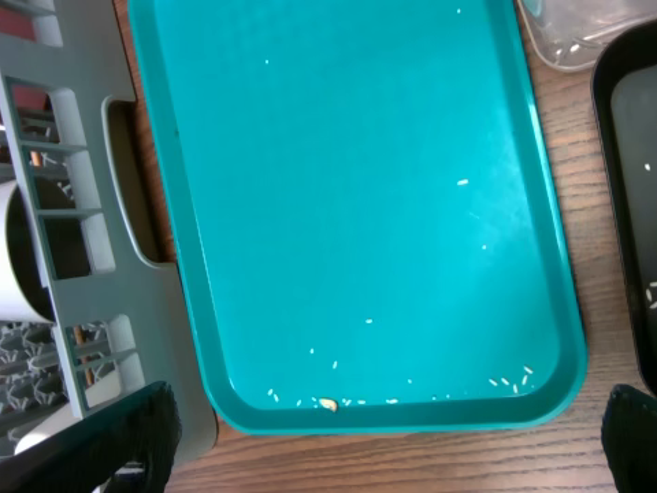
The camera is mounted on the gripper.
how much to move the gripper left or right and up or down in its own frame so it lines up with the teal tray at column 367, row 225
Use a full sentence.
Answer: It's 0.017 m to the left and 0.046 m down in the gripper's frame.
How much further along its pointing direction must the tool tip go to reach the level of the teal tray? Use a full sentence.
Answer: In the gripper's forward direction, the gap from the tips to the teal tray measures 0.218 m.
